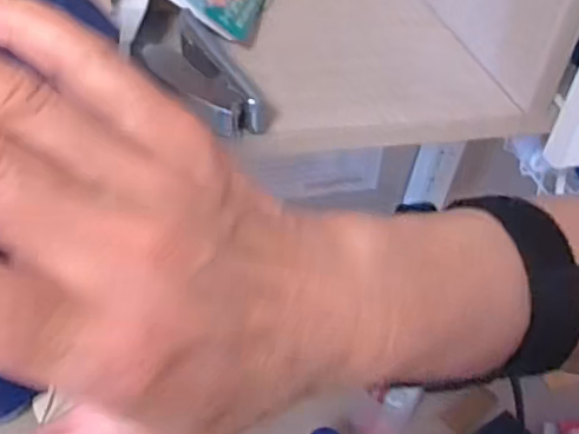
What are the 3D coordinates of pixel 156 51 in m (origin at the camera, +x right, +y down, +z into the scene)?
(-0.089, -0.110, 0.449)

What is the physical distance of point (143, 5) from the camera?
1.559ft

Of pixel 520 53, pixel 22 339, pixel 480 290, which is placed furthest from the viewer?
pixel 520 53

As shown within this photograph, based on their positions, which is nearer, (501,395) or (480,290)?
(480,290)

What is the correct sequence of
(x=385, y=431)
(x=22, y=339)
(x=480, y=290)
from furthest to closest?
(x=385, y=431) → (x=480, y=290) → (x=22, y=339)

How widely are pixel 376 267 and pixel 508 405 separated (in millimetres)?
737

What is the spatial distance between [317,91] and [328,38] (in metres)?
0.08

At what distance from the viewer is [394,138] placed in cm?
45.4

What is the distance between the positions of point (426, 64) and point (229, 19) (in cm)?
15.1

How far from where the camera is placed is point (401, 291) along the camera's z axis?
203 mm

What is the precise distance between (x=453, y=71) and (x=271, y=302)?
37.8 centimetres

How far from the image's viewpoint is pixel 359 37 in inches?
21.38

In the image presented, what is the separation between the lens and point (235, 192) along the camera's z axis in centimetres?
18.2

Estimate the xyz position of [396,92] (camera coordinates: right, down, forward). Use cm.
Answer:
(7.6, -8.8, 47.7)

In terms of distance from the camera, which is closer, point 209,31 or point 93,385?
point 93,385

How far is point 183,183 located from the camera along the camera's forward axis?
166mm

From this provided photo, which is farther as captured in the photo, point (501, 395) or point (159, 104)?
point (501, 395)

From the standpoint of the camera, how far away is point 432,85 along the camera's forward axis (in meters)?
0.48

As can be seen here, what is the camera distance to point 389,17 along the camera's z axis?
58.0cm

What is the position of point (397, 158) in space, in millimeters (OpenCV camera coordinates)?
(135, -72, 835)

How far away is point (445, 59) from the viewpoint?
0.52 meters

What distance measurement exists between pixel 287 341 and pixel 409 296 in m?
0.05

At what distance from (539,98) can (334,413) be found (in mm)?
506
